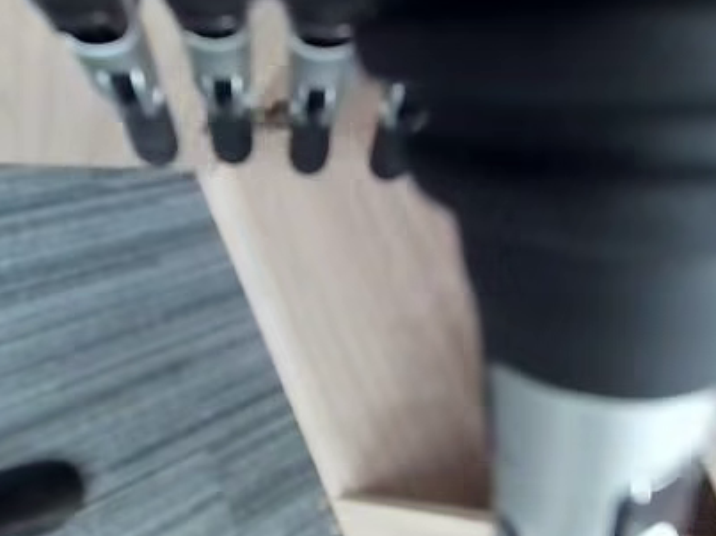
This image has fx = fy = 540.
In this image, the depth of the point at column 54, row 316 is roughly 518 millimeters.
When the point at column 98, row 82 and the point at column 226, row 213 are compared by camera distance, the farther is the point at column 226, row 213.
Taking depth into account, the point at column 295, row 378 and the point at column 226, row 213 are 210 millimeters apart.
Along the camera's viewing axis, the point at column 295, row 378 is 610 millimeters out.
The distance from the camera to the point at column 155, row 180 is 614 millimeters.
